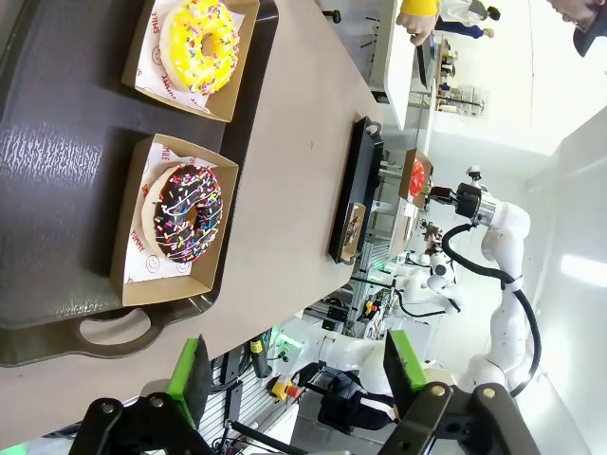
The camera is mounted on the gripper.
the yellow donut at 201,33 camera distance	26 cm.
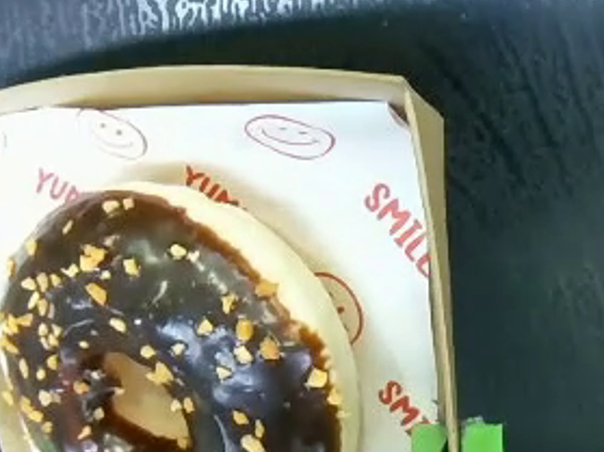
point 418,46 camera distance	18 cm.
